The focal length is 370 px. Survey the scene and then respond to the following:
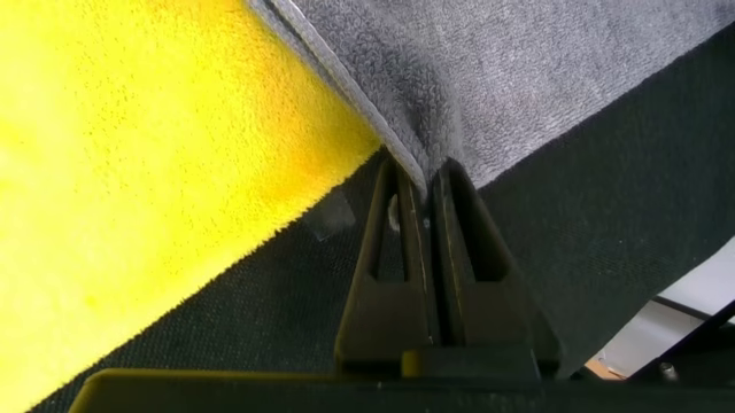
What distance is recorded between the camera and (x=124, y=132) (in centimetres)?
10.6

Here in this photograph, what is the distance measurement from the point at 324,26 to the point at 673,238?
256 millimetres

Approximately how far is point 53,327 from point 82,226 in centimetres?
3.0

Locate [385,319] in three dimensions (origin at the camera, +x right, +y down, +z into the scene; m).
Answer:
(0.005, 0.024, 0.077)

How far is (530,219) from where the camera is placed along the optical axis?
186 mm

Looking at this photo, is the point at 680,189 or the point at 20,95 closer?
the point at 20,95

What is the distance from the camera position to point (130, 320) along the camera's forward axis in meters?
0.11

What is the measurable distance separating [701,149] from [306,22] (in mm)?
263

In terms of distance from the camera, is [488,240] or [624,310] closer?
[488,240]

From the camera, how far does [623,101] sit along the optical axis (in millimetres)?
197

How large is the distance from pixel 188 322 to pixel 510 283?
4.25 inches

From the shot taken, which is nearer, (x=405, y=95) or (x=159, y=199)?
(x=159, y=199)

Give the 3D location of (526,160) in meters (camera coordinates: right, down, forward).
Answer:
(0.079, -0.021, 0.176)

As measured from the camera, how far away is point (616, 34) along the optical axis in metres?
0.18

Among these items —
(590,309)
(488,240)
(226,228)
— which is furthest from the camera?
(590,309)

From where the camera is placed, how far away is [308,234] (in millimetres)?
141

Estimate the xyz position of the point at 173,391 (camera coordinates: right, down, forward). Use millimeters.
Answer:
(-28, 28, 54)

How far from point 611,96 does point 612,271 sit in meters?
0.10

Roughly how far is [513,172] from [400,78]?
79 millimetres

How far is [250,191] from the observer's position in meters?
0.12

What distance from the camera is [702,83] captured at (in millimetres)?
222

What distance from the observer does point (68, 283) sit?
0.10m

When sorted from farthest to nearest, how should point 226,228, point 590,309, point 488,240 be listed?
1. point 590,309
2. point 226,228
3. point 488,240
